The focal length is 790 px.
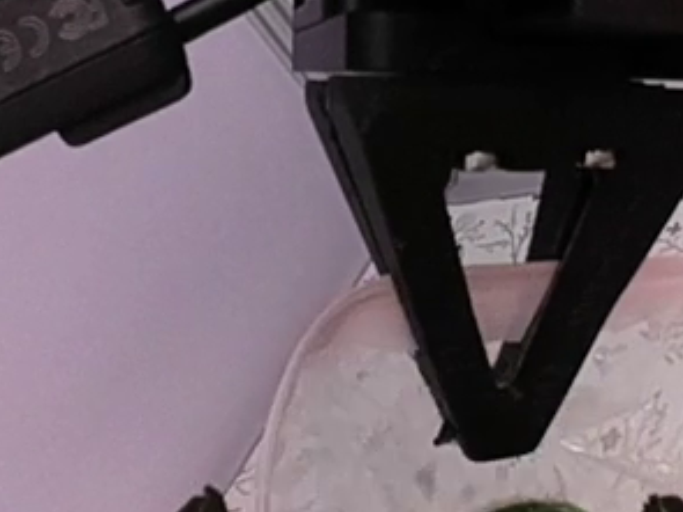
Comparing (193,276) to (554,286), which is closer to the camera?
(554,286)

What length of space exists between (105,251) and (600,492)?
0.413m

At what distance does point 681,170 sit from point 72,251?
0.551 meters

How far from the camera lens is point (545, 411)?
14.7 cm

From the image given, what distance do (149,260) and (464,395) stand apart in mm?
541

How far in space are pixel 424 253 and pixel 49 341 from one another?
525mm

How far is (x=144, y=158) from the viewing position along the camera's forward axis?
2.137ft

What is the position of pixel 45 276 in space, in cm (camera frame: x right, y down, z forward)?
(-23.0, 2.1, 58.8)

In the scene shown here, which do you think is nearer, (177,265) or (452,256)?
(452,256)

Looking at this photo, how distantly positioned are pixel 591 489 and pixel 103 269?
402mm

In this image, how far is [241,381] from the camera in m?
0.702

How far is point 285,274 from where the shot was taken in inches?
29.22

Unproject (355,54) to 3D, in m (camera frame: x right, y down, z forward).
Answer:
(0.002, -0.029, 0.112)

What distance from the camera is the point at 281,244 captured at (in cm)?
74.2

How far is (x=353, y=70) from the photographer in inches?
4.47

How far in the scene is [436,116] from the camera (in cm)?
11.4

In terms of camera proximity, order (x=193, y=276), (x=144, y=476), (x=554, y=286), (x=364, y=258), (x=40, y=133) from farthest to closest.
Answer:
1. (x=364, y=258)
2. (x=193, y=276)
3. (x=144, y=476)
4. (x=554, y=286)
5. (x=40, y=133)

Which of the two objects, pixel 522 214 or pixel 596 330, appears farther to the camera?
pixel 522 214

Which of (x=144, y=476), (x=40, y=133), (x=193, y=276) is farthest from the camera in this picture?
(x=193, y=276)

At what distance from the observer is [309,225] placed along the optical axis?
764 mm

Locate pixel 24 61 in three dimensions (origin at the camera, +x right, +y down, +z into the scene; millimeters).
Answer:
(-46, -26, 104)

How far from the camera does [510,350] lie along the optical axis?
0.148m

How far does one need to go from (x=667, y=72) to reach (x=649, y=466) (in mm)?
361
